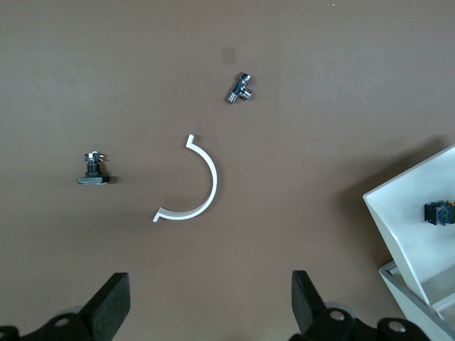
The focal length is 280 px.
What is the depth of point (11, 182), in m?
0.559
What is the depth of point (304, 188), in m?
0.577
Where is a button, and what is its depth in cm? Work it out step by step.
Pixel: (439, 212)
Edges: (439, 201), (439, 224)
Apparent size = 224 − 201 = 23 px
Physical size ≈ 4.4 cm
Distance = focal length × physical size ÷ apparent size = 280 × 4.4 ÷ 23 = 53.6 cm
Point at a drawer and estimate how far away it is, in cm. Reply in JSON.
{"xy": [408, 214], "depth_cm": 54.7}
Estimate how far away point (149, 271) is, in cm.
60.4
